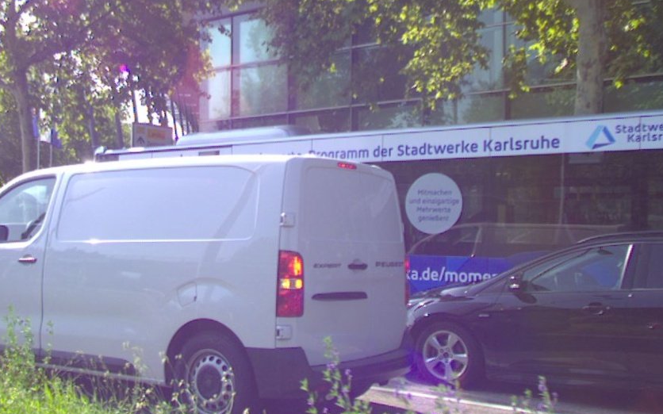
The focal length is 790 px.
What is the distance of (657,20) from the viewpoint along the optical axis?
18338 millimetres

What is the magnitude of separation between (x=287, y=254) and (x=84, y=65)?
21673 millimetres

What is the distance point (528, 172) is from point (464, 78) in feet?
27.5

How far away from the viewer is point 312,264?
5112 millimetres

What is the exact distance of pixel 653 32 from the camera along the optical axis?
61.1ft

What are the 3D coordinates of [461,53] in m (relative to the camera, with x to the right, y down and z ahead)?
(3.03, -3.54, 19.32)

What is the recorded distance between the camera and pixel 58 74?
76.4 ft

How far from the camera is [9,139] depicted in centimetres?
5302

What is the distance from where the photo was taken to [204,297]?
5200mm

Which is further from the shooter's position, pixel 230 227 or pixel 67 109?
pixel 67 109

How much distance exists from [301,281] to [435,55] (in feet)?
49.1

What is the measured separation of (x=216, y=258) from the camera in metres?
5.19

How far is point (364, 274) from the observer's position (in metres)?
5.49

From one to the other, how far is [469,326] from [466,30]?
13.0 metres

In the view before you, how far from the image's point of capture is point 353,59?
60.9 feet

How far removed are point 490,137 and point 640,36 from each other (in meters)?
10.4

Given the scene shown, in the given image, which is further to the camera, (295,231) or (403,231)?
(403,231)

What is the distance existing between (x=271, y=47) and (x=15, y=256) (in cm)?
1291

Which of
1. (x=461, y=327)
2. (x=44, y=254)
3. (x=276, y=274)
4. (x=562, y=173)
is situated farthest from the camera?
(x=562, y=173)

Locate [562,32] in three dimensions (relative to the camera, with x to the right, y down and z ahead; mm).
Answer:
(4923, -3688, 17952)

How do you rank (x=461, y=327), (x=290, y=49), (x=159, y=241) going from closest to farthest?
(x=159, y=241)
(x=461, y=327)
(x=290, y=49)

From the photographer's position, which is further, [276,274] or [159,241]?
[159,241]

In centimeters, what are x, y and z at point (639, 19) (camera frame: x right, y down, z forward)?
(675, -405, 1865)
